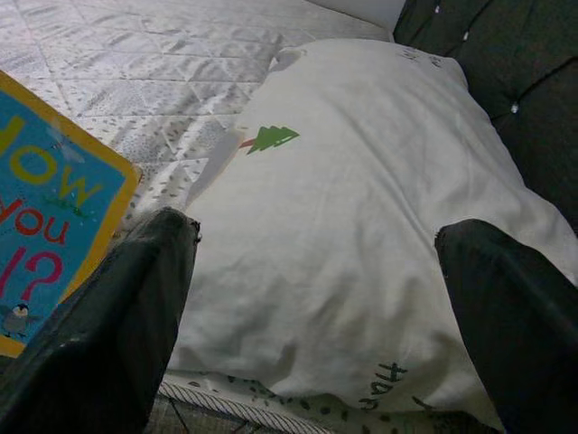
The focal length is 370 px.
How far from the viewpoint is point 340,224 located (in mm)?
258

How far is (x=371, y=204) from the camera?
0.265 meters

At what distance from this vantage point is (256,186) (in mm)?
293

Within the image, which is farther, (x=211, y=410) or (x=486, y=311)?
(x=211, y=410)

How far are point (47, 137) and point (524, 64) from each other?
1.781 ft

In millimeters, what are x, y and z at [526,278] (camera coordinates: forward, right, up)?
(69, 44, -12)

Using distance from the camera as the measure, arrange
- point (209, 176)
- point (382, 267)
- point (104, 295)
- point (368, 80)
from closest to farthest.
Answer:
point (104, 295)
point (382, 267)
point (209, 176)
point (368, 80)

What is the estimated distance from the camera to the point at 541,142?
0.395 meters

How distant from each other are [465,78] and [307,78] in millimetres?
346

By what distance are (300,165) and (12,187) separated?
225 mm

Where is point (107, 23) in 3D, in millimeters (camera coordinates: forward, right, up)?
(705, -359, 366)

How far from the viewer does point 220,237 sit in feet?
0.903

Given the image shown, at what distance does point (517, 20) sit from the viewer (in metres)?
0.515

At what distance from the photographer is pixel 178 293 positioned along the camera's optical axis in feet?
0.282

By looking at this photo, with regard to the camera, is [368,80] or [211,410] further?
[368,80]

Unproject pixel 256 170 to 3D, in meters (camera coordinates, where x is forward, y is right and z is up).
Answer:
(0.307, -0.030, 0.036)

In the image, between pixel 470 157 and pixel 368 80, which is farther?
pixel 368 80

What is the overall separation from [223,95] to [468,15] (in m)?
0.478

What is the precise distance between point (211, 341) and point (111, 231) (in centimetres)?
14.8

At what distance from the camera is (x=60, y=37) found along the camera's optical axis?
0.620 meters

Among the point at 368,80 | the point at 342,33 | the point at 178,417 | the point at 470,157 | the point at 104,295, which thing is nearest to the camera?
the point at 104,295

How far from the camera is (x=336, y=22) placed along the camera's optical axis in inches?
46.61

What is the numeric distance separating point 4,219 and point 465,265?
0.320 meters
